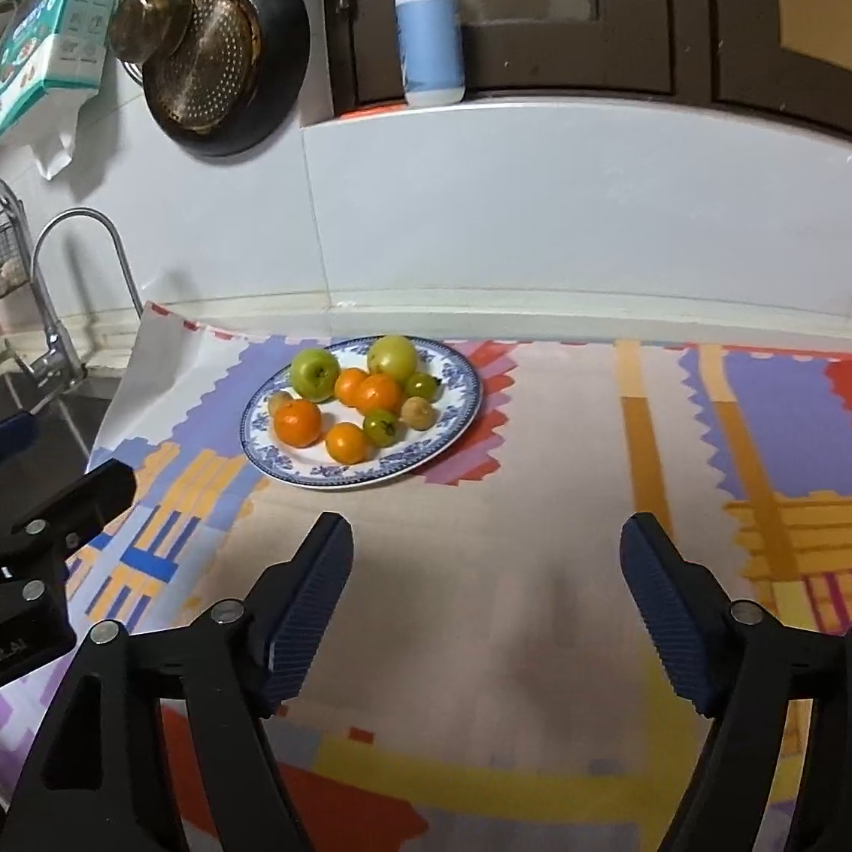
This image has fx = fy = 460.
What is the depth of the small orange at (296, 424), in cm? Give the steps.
Real size ~ 3.8 cm
Endpoints: (296, 399), (296, 447)
Size in the image = 447 - 399 = 48 px
Depth = focal length * real size / size in the image = 460 * 3.8 / 48 = 36.4 cm
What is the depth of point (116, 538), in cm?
27.3
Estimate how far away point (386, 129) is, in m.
0.379
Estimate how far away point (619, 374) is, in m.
0.426
